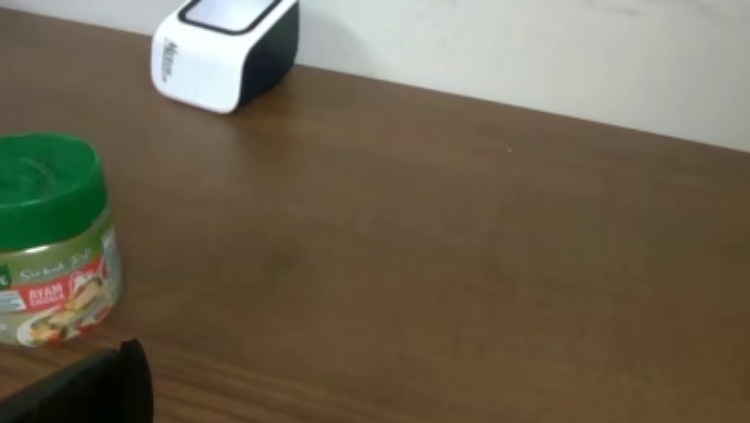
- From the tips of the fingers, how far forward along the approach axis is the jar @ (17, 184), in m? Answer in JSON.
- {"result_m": 0.166}
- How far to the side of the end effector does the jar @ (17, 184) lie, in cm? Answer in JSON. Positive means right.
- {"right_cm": -18.6}
